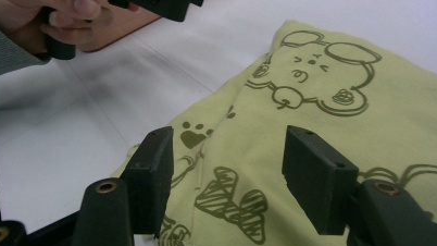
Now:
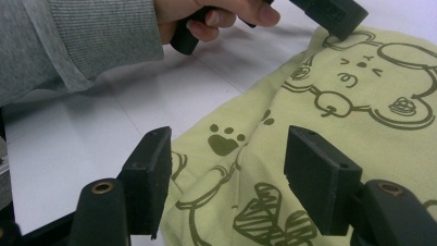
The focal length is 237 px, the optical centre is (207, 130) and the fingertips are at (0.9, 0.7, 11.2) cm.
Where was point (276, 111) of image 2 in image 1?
[238, 106]
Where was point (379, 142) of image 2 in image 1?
[323, 128]
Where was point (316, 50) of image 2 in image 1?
[275, 50]
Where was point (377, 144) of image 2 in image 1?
[322, 130]
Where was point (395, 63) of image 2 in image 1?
[338, 60]
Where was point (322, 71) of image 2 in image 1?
[279, 68]
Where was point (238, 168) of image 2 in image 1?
[201, 156]
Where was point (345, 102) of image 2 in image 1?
[297, 96]
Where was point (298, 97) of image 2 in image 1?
[258, 93]
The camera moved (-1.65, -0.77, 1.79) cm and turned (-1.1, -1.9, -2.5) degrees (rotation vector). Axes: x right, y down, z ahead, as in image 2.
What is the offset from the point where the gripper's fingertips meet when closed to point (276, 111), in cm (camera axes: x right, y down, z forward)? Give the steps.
In image 1: (238, 106)
Lens distortion: small
With the camera's turn undone = (238, 106) rotated by (1.1, 1.9, 2.5) degrees = (247, 103)
Disparity in x = 247 - 276 = -29 px
Pixels from centre = 247 - 207 = 40 px
Depth = (focal length * move right - pixels from centre * move ahead) / disparity = (237 * (-1.65) - 40 * 1.79) / (-29) = (-391.05 - 71.6) / (-29) = -462.65 / (-29) = 16.0 cm
Right of the camera = (x - centre x) * depth / focal length = (276 - 207) * 16.0 / 237 = 4.7 cm
Down from the camera = (y - centre y) * depth / focal length = (111 - 130) * 16.0 / 237 = -1.3 cm
Offset = (right, down, depth) - fingertips = (4.7, -1.3, 16.0) - (0.9, 0.7, 11.2) = (3.8, -2.0, 4.8) cm
Would closing now pinch that exact spot? no
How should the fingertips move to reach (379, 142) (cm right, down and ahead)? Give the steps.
In image 1: (323, 128)
Lens distortion: small
With the camera's turn undone = (323, 128) rotated by (1.1, 1.9, 2.5) degrees = (333, 129)
Disparity in x = 333 - 379 = -46 px
Pixels from centre = 333 - 207 = 126 px
Depth = (focal length * move right - pixels from centre * move ahead) / disparity = (237 * (-1.65) - 126 * 1.79) / (-46) = (-391.05 - 225.54) / (-46) = -616.59 / (-46) = 13.4 cm
Right of the camera ≈ 9.9 cm
Down from the camera ≈ 0.7 cm
Offset = (right, down, depth) - fingertips = (9.9, 0.7, 13.4) - (0.9, 0.7, 11.2) = (9.0, 0.0, 2.2) cm
Would closing now pinch that exact spot? no
